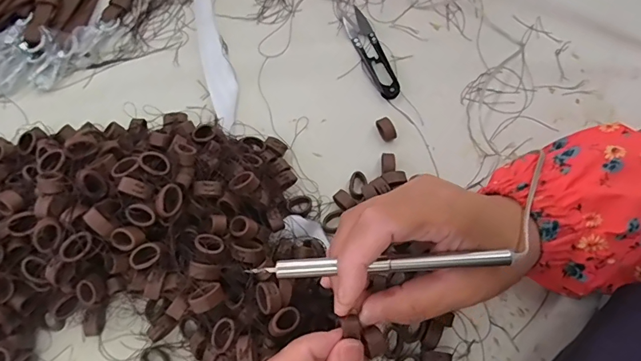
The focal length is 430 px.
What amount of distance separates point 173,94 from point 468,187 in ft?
0.874

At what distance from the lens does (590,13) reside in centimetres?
40.8

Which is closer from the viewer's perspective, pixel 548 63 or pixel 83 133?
pixel 83 133

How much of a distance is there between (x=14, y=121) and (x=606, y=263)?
18.16 inches

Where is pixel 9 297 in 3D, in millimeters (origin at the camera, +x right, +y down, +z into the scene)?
(-205, 77, 285)

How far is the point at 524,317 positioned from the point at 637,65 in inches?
10.05

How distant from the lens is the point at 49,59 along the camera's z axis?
1.285ft

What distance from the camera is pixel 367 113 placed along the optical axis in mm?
380

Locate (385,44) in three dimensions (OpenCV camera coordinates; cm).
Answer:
(6.0, -12.5, 39.9)

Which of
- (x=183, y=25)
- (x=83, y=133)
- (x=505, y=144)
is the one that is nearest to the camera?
(x=83, y=133)

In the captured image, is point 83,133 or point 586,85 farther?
point 586,85

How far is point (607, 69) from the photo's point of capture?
390mm

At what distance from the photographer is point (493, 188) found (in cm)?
28.1

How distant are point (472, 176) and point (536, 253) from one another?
0.373 feet

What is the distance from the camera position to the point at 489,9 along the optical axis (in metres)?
0.416

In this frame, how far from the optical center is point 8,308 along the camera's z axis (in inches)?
11.25

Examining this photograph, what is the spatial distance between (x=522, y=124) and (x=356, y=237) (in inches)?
9.44

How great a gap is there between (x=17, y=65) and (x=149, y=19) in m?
0.122

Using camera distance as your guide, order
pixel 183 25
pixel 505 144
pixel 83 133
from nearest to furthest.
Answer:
pixel 83 133
pixel 505 144
pixel 183 25

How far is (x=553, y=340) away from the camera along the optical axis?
0.306 m

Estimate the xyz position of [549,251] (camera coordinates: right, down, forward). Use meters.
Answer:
(0.134, 0.042, 0.253)

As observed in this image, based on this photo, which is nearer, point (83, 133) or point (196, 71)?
point (83, 133)

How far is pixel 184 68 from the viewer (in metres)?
0.390
